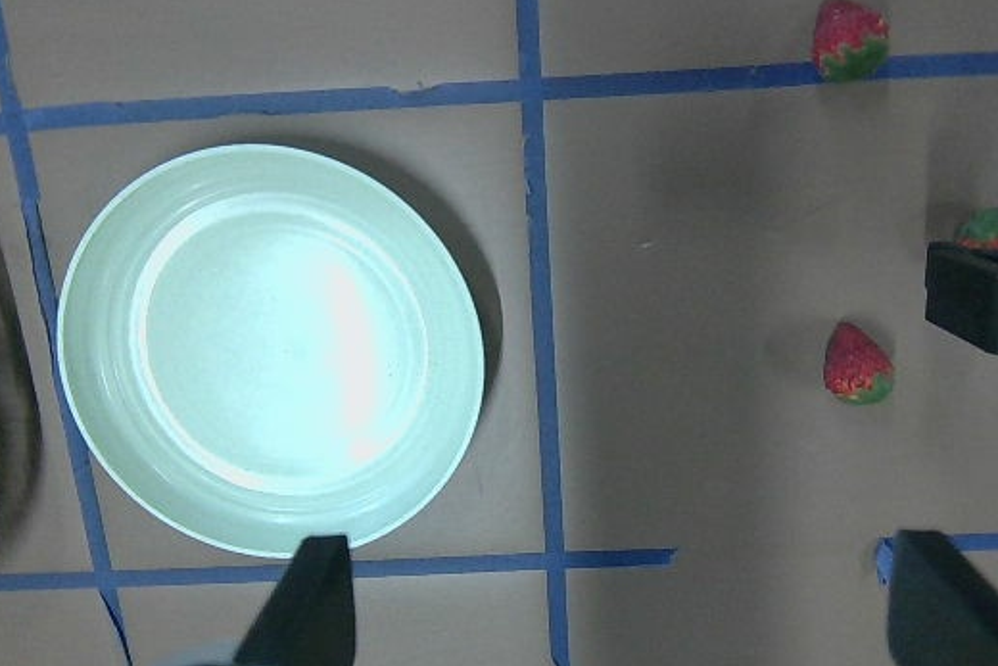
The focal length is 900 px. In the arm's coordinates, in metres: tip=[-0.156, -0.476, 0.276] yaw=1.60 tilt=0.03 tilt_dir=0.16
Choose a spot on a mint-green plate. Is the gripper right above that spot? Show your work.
Mint-green plate: pixel (271, 348)
Where the gripper would land: (589, 285)
Error right in the picture ≈ -0.154 m
Error up in the picture ≈ -0.027 m
Picture right, in the arm's axes = (cos(yaw), sin(yaw)) = (cos(1.60), sin(1.60)) = (-0.029, 1.000)
Picture up, in the arm's axes = (-sin(yaw), cos(yaw)) = (-1.000, -0.029)
Move = error right * picture right + error up * picture up = -0.154 * (-0.029, 1.000) + (-0.027) * (-1.000, -0.029) = (0.031, -0.153) m
New position = tip + move = (-0.156, -0.476) + (0.031, -0.153) = (-0.125, -0.629) m
Distance to move = sqrt(0.031^2 + (-0.153)^2) = 0.156 m
Lined up (within 0.02 m)? 0.156 >= 0.02, so no
